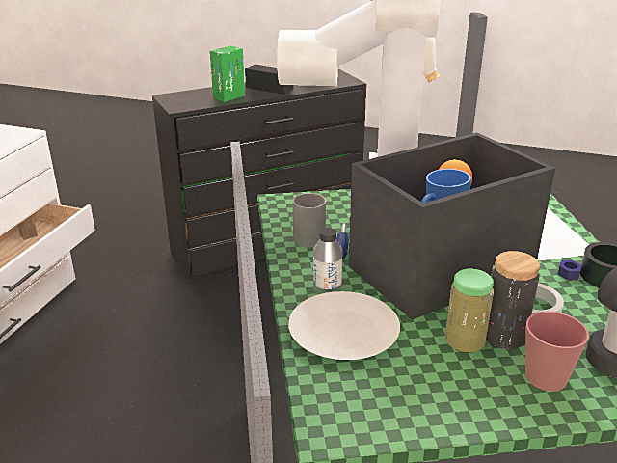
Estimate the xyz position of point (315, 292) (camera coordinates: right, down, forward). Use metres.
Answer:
(0.013, 0.113, 1.242)

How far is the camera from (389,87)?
1.343 m

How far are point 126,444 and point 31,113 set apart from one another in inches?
113.80

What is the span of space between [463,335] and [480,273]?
4.03 inches

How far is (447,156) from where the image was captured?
1314 millimetres

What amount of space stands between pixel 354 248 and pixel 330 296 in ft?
0.399

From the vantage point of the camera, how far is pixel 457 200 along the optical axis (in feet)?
3.592

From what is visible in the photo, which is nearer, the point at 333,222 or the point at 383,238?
the point at 383,238

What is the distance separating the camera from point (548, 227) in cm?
145.7

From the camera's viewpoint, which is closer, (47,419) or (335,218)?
(335,218)

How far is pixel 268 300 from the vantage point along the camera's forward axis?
94.50 inches

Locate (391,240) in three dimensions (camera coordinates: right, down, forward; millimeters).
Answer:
(144, 16, 1160)

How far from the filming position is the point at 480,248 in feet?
3.875

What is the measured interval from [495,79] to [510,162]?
245.2cm

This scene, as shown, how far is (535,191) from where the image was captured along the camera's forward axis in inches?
46.93

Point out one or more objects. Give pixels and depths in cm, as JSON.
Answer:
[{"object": "jar", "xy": [469, 310], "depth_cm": 104.7}, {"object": "nut", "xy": [569, 269], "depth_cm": 127.4}]

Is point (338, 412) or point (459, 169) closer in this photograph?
point (338, 412)

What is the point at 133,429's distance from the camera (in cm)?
186.5
